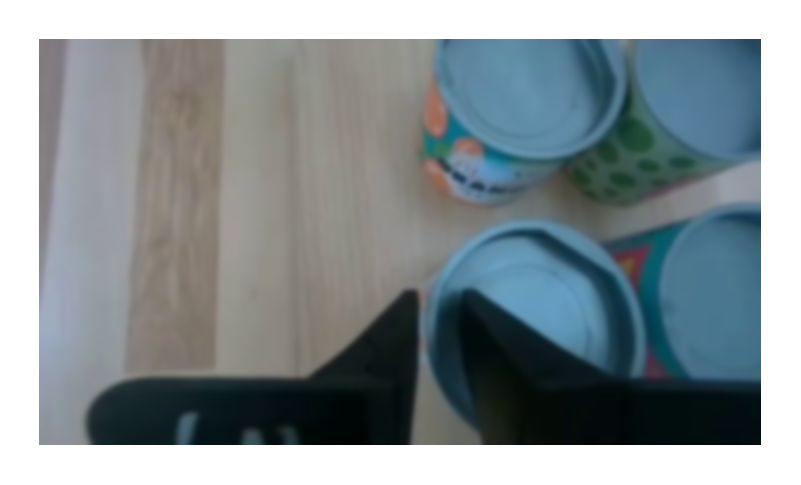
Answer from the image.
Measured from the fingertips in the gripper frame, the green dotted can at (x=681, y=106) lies 0.085 m right, 0.056 m up and 0.038 m forward.
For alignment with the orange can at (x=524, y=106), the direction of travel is right.
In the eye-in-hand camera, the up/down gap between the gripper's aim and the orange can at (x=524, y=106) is 0.056 m up.
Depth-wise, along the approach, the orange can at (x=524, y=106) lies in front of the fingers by 0.032 m.
